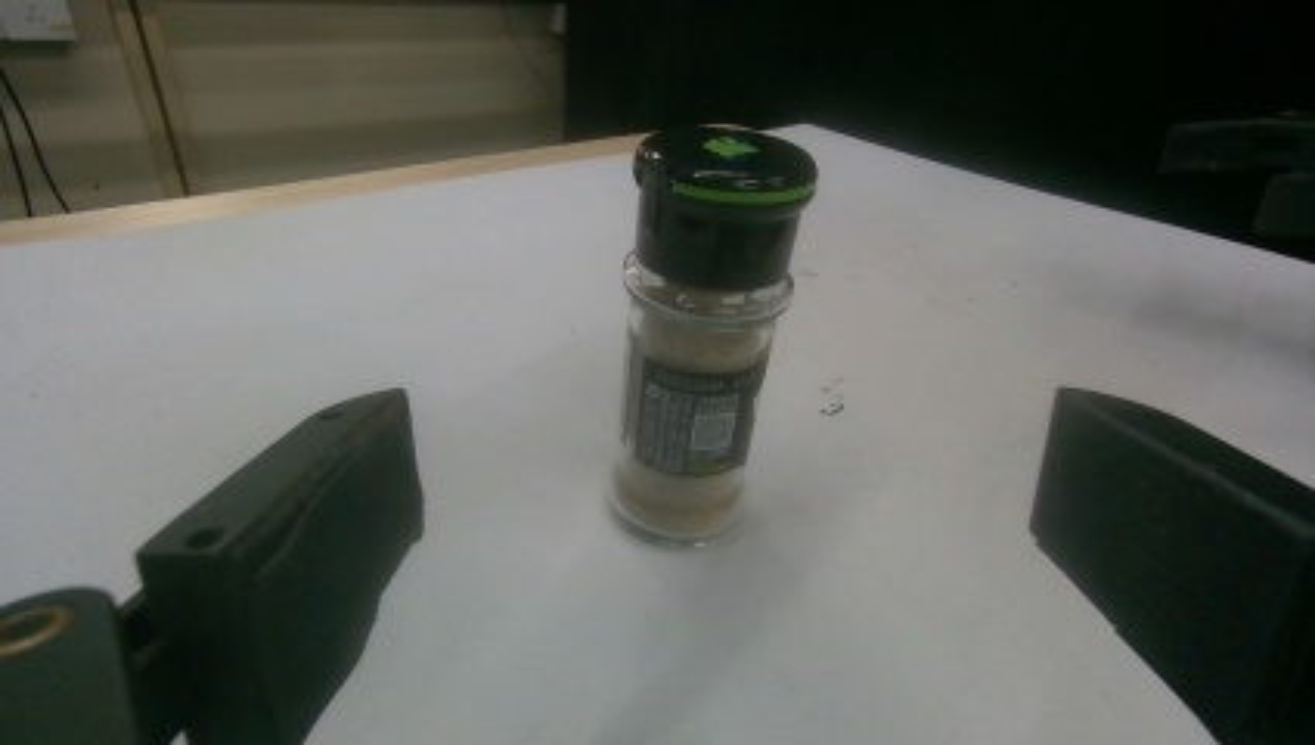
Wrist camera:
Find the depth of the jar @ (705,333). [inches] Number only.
6.1
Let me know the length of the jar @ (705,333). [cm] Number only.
11.0
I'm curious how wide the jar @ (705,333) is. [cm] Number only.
3.7
